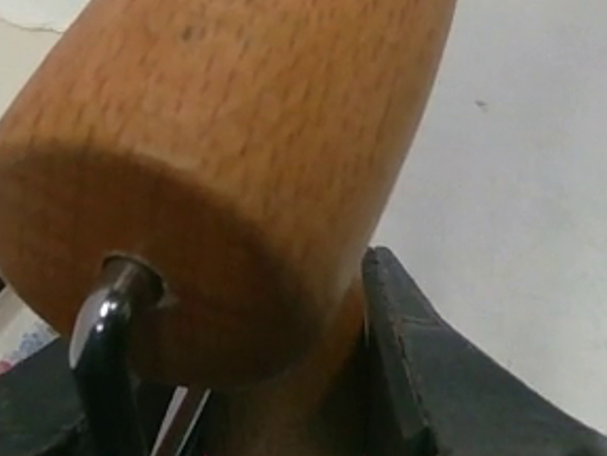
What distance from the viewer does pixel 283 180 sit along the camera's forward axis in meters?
0.061

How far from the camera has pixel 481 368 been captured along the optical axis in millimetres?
95

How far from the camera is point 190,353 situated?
0.067 metres

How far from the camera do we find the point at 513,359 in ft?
0.903

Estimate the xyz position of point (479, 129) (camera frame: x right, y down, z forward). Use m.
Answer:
(0.063, -0.035, 0.324)

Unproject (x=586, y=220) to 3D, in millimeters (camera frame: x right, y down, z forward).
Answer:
(95, -3, 305)

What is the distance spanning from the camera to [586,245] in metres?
0.299

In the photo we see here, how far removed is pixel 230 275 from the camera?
0.062 m

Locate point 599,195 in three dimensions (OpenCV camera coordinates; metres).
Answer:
(0.102, -0.012, 0.311)

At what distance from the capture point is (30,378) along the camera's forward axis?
0.091 metres

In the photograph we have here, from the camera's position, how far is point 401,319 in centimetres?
10.7

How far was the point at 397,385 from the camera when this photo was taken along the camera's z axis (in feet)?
0.294
